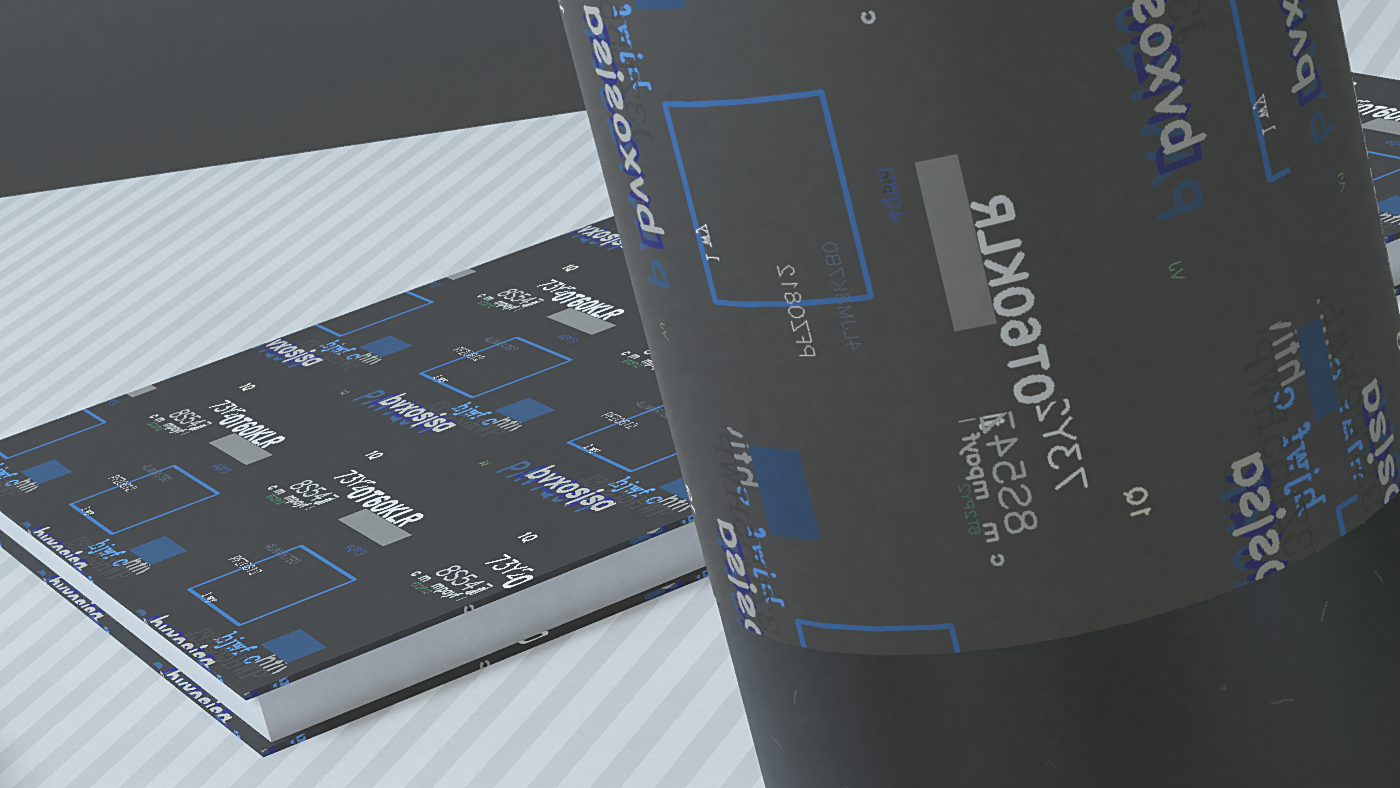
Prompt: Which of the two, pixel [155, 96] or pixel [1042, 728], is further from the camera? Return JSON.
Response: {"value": "pixel [155, 96]"}

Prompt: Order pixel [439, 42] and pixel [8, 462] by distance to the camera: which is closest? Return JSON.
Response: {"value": "pixel [8, 462]"}

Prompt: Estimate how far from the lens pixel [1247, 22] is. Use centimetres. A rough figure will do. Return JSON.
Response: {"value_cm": 35}

